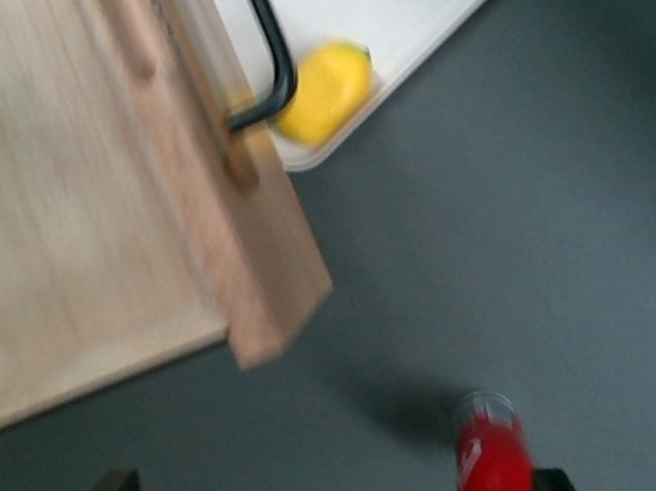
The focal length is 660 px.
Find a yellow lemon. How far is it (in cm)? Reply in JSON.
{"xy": [334, 74], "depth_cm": 44.9}
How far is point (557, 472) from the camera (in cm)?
13.2
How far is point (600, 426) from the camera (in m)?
0.513
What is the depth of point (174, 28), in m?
0.210
